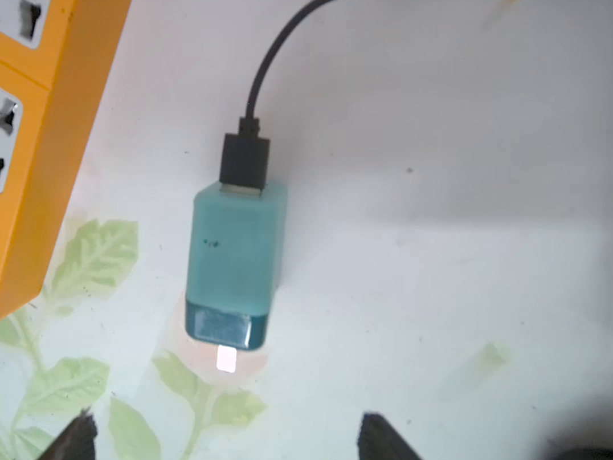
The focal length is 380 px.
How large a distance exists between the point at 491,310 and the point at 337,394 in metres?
0.068

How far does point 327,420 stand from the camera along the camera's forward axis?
0.586 ft

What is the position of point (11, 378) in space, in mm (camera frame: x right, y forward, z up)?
(-160, 183, -76)

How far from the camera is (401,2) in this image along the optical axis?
0.433 ft

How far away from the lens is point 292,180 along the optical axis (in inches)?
5.88

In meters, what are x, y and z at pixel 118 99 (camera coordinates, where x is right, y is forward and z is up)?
(-0.077, 0.142, 0.050)

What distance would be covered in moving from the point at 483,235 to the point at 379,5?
8.3 cm

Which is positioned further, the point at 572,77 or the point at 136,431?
the point at 136,431

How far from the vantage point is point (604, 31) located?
0.135m

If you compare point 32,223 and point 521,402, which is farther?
point 521,402

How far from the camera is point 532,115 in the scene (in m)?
0.142

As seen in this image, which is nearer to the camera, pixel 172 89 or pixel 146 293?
pixel 172 89

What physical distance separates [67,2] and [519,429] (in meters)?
0.221

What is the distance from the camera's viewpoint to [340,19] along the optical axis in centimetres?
13.3

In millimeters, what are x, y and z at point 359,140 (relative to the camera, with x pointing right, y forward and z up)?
(17, 145, 30)

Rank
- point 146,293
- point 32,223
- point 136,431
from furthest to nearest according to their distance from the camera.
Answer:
1. point 136,431
2. point 146,293
3. point 32,223

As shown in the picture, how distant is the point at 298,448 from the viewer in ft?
0.601

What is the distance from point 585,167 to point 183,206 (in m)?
0.141

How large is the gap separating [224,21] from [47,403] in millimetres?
199

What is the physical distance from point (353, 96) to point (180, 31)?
68mm

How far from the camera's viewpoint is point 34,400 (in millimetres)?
186

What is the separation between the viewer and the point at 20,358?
179mm

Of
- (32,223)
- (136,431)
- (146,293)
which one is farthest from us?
(136,431)
